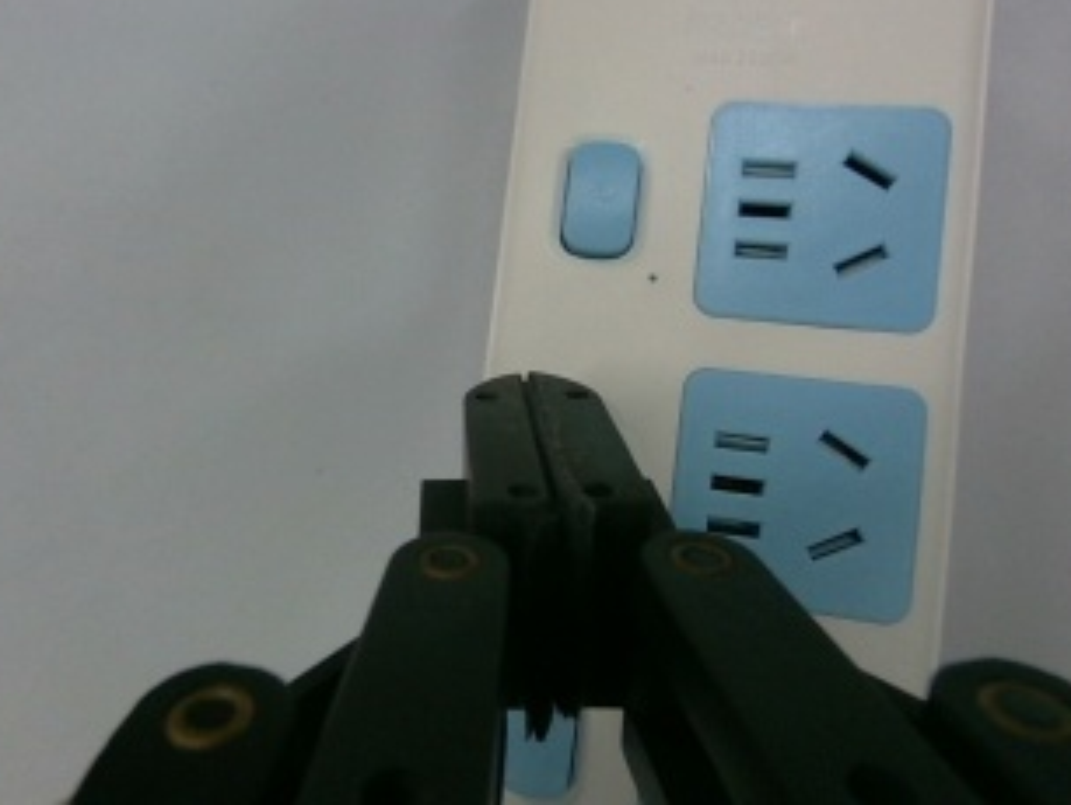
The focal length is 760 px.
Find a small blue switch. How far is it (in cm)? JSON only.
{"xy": [603, 183], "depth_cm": 12.0}
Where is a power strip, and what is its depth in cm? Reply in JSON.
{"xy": [740, 218], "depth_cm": 11.7}
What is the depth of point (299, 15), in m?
0.170
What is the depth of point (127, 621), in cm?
16.4
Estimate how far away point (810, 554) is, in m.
0.111
